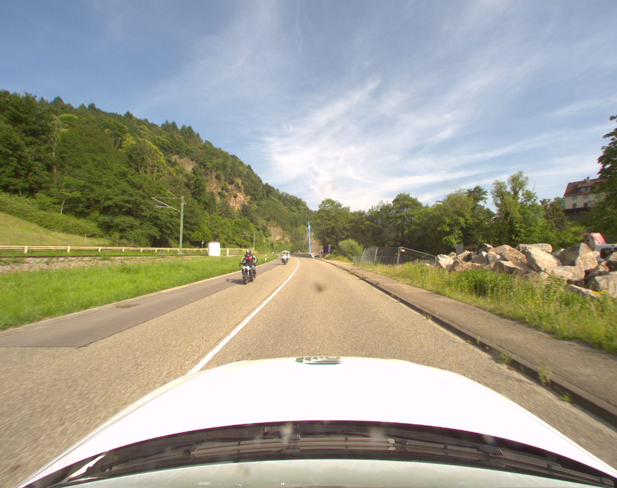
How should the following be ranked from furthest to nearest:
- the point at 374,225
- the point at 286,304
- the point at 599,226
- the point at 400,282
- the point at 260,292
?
the point at 374,225
the point at 599,226
the point at 400,282
the point at 260,292
the point at 286,304

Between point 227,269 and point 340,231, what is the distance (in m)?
55.4

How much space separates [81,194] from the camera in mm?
52297

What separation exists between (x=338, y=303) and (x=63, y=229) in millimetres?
48221

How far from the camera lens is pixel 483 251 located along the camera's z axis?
15.3 meters

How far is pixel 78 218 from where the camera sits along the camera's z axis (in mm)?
48628

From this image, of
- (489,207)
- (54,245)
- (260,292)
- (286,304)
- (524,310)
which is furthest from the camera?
(489,207)

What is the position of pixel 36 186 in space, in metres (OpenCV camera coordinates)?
(-44.85, -9.35, 47.28)

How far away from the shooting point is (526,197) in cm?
3398

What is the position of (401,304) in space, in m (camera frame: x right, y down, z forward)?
(2.64, 1.70, 7.75)

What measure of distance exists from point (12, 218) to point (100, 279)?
141 ft

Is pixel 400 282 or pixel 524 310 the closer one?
pixel 524 310

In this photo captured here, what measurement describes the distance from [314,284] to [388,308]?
6.04m

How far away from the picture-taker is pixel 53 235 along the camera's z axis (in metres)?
38.4

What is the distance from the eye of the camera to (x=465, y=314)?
19.9 ft

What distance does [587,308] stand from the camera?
4.52 meters

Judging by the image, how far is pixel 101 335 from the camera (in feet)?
17.5

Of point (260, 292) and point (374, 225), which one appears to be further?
point (374, 225)

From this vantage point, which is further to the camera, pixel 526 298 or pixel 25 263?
pixel 25 263

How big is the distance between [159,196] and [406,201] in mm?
43255

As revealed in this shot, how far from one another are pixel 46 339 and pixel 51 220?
48805mm

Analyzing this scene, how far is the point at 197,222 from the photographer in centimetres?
6629

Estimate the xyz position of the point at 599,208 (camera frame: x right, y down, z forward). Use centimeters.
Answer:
(2225, -266, 2071)
